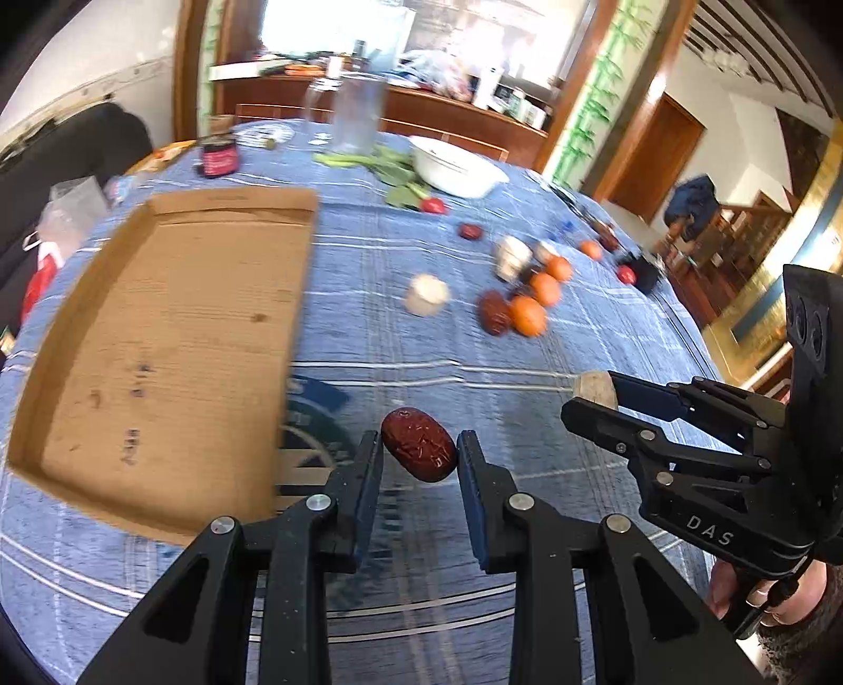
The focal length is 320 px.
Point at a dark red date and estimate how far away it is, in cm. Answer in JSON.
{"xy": [419, 444], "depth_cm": 11.3}
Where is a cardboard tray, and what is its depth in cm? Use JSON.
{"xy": [158, 338], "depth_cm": 17.9}
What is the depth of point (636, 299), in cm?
38.9
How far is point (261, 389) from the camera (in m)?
0.184
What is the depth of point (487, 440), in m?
0.207
